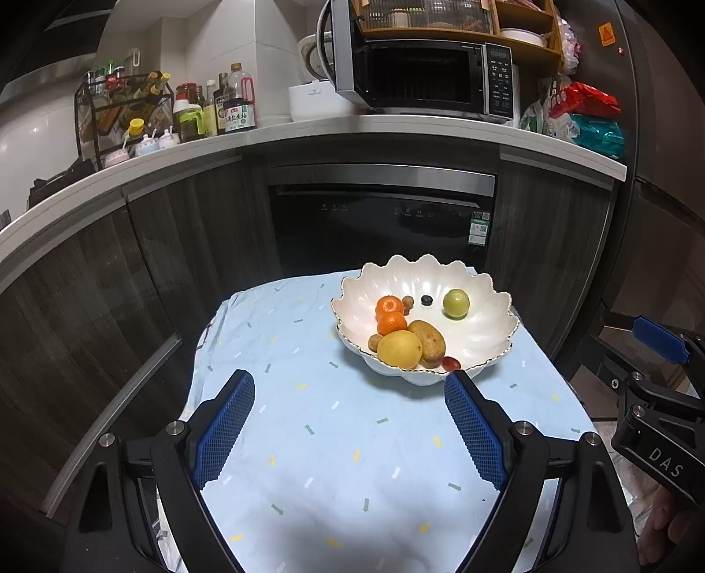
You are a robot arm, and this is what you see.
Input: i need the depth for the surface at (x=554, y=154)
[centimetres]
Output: 37.6 cm
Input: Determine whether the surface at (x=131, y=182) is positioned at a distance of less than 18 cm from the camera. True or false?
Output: false
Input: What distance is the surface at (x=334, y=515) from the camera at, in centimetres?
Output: 20.9 cm
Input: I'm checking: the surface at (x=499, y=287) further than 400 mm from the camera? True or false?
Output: true
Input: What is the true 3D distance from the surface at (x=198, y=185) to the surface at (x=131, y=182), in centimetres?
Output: 17.9 cm
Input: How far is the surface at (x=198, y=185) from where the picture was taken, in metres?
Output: 0.507 m
